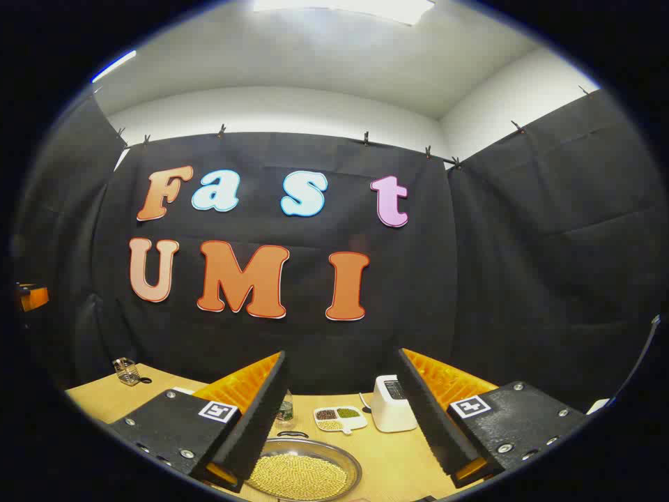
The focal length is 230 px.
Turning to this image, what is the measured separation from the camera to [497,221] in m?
0.830

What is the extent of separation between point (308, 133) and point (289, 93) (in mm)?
1216

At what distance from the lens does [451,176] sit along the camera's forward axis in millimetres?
1184

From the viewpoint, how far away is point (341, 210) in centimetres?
93.6

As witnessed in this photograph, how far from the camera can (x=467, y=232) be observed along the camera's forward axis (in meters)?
0.982

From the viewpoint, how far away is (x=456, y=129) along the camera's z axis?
1.767 meters

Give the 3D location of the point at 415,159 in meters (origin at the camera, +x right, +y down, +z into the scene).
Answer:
(0.469, -0.608, 1.136)

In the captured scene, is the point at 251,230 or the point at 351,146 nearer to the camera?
the point at 251,230

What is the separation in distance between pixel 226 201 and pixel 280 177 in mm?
267

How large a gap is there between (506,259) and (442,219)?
1.362 ft

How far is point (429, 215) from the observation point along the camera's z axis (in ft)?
3.427

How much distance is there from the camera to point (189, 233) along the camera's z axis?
0.780 meters

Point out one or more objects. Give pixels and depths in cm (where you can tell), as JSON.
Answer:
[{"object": "small glass jar", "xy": [127, 371]}, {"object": "white box-shaped appliance", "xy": [391, 411], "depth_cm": 39.5}, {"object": "clear bottle", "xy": [284, 410]}, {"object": "white divided dish", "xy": [341, 416], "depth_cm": 49.1}]

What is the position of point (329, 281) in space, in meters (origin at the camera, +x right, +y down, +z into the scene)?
(-0.018, 0.134, 0.857)

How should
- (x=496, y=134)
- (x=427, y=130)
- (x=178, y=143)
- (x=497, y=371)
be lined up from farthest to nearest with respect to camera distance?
(x=427, y=130) > (x=496, y=134) > (x=178, y=143) > (x=497, y=371)

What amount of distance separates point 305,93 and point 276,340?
2.348 metres

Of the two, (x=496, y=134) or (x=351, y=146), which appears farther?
(x=496, y=134)

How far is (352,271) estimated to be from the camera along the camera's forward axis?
2.911ft
